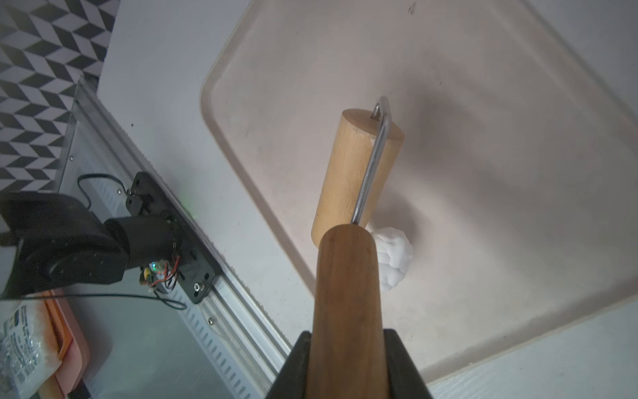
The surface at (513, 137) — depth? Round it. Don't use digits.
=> Seventeen centimetres
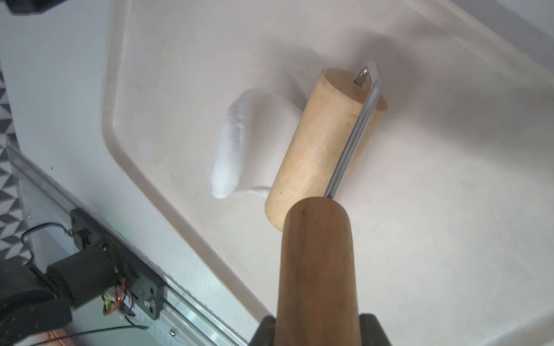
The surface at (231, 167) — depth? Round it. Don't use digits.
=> Sixteen centimetres
